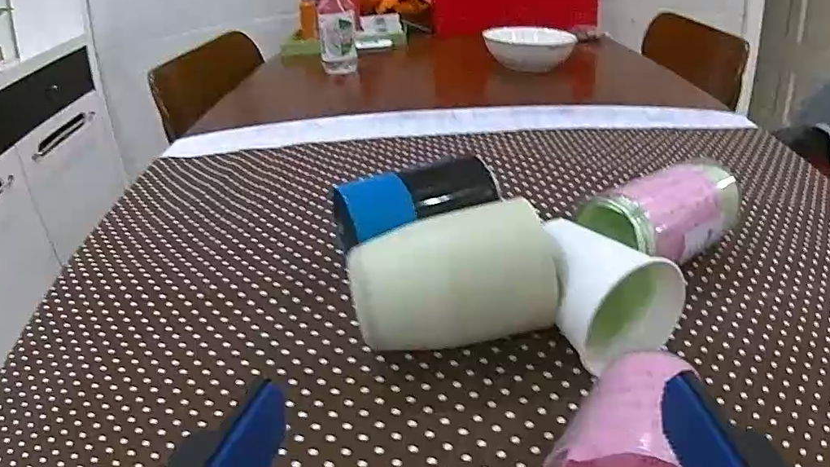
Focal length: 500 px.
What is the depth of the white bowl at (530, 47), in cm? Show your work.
Physical size ≈ 15.1 cm
Opposite edges: (487, 49), (574, 49)
Size in pixels = 574 − 487 = 87 px
Distance from the camera = focal length × physical size ÷ size in pixels = 500 × 15.1 ÷ 87 = 86.8 cm
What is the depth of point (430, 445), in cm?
23.8
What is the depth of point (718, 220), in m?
0.335
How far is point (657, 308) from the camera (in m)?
0.285
